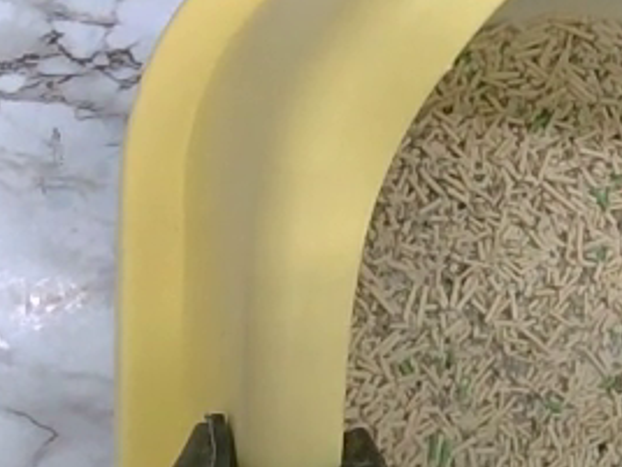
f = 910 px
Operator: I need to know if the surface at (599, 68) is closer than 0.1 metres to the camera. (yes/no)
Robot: No.
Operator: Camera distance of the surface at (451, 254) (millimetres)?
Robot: 256 millimetres.
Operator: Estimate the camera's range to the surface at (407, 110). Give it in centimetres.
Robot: 11.9 centimetres.
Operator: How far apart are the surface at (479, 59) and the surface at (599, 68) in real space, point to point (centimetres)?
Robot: 3.8 centimetres.
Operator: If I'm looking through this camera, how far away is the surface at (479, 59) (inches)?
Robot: 9.9 inches.
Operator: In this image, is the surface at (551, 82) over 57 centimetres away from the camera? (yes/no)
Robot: No.
